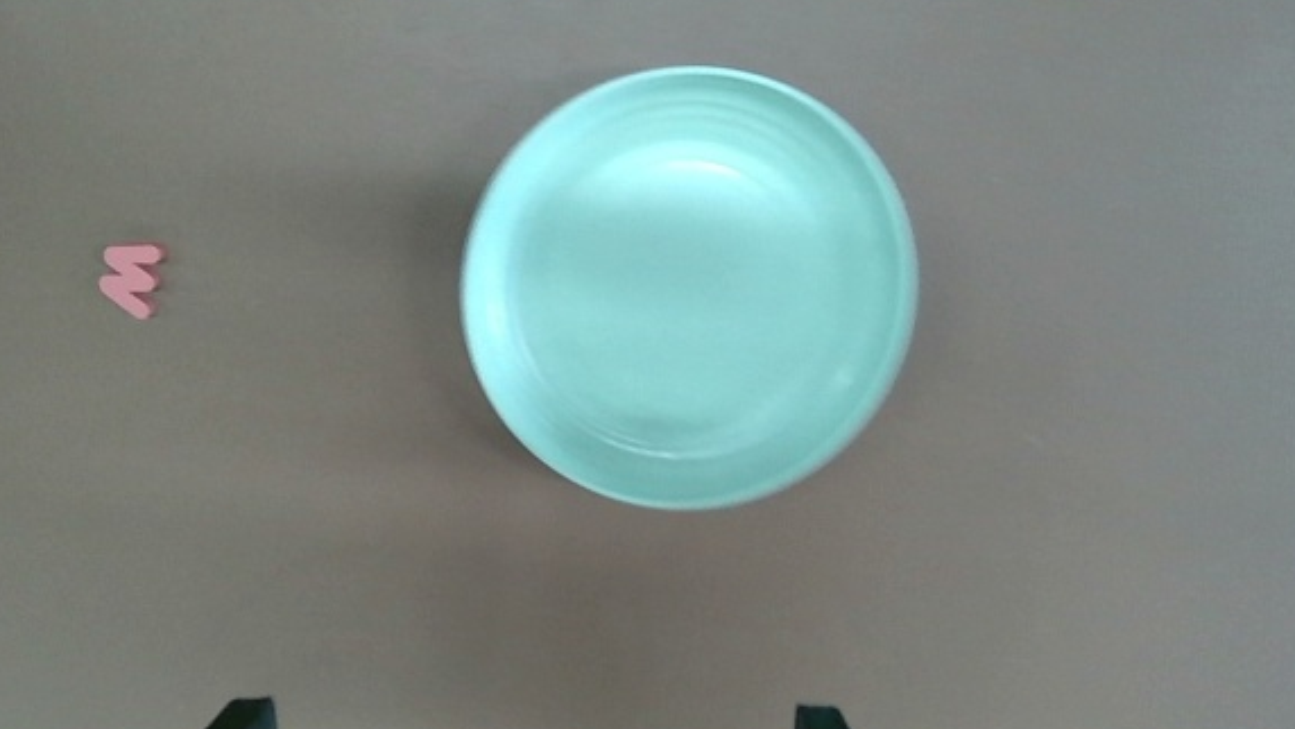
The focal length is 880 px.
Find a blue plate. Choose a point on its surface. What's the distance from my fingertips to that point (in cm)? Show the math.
Where the fingertips would meet: at (543, 723), depth ≈ 16.4 cm
Blue plate: at (689, 297), depth ≈ 41.0 cm
Forward = object depth - fingertip depth = 41.0 - 16.4 = 24.6 cm
Right of the fingertips ≈ 5.2 cm
Down from the fingertips ≈ -11.0 cm
Distance = √(forward² + right² + down²) = √(24.6² + 5.2² + (-11.0)²) = 27.4 cm
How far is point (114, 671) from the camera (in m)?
0.480
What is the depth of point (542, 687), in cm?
48.3
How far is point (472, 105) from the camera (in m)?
0.386
